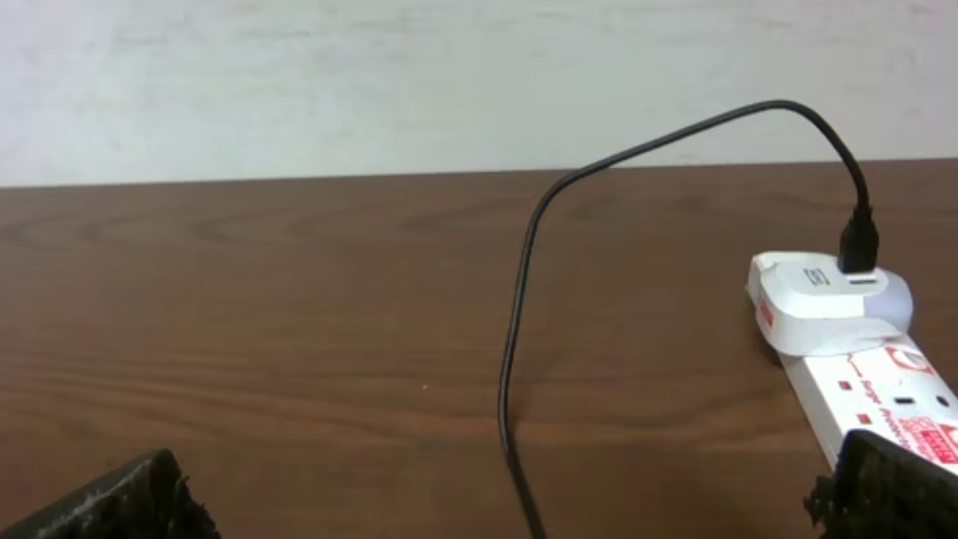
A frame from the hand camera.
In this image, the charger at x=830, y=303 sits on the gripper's right.
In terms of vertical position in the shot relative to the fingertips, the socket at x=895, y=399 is further up.
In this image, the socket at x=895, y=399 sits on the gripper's right.
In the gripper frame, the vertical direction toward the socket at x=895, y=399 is down.
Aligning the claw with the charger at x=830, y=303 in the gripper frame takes 0.168 m right and 0.078 m down.
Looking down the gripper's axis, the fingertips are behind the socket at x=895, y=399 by 0.163 m.
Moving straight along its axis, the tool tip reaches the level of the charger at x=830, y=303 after 0.214 m.
